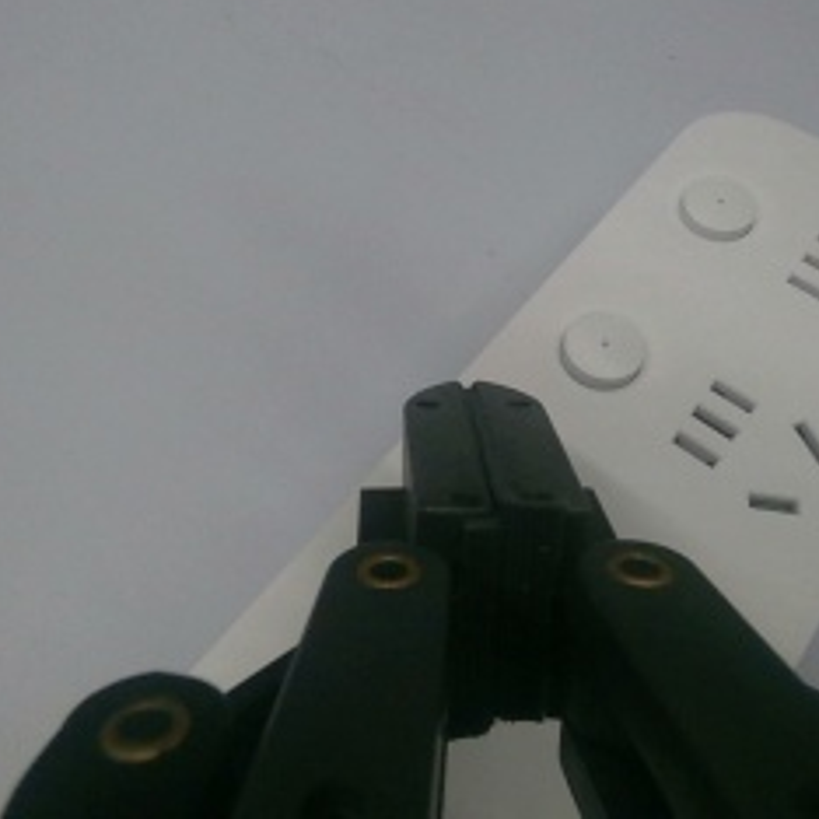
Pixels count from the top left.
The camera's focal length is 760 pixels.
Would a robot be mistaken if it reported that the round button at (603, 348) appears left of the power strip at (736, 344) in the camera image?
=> no
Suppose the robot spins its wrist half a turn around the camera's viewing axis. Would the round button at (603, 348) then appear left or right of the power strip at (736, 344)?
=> right
